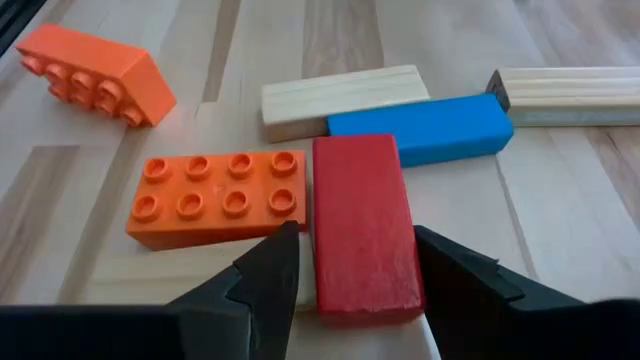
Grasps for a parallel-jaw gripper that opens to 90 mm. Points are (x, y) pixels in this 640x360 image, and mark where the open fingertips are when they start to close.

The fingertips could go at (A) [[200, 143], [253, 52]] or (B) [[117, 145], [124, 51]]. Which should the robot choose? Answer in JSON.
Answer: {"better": "B", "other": "misses"}

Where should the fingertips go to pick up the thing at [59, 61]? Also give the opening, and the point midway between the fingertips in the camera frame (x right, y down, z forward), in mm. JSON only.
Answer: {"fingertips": [[56, 139], [162, 55]], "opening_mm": 68, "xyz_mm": [-107, -45, 164]}

